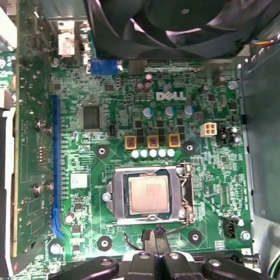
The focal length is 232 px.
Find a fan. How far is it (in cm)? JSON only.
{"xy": [185, 24], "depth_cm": 11.8}
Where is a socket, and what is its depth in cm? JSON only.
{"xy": [150, 195], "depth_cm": 18.9}
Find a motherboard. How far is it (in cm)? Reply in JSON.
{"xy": [128, 117], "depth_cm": 20.1}
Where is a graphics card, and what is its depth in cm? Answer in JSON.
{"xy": [1, 187], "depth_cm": 11.9}
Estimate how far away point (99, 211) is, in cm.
19.0
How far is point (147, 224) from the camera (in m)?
0.191
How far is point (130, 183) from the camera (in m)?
0.189
